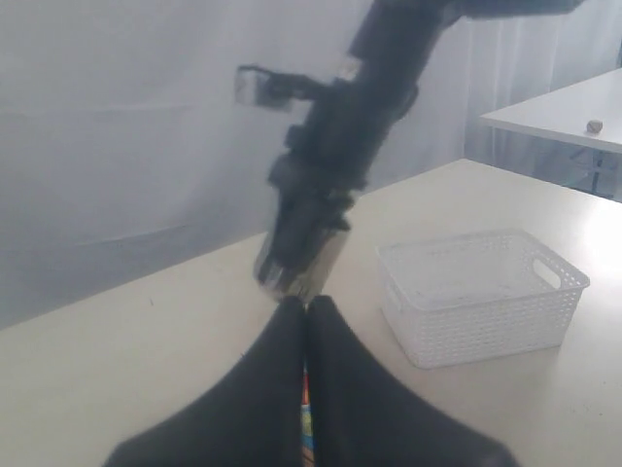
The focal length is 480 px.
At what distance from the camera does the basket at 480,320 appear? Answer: 48.9 centimetres.
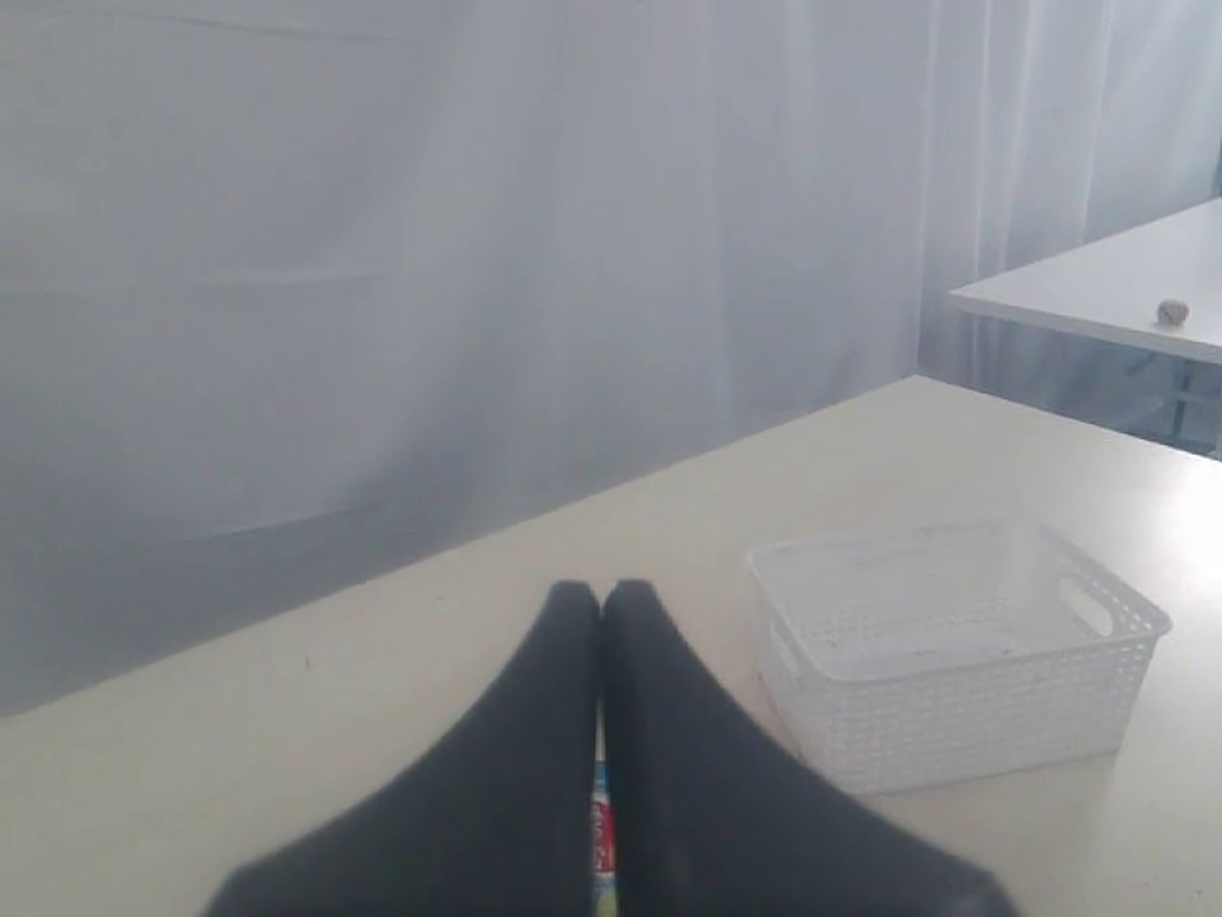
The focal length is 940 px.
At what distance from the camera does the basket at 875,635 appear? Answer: 63.2 centimetres.
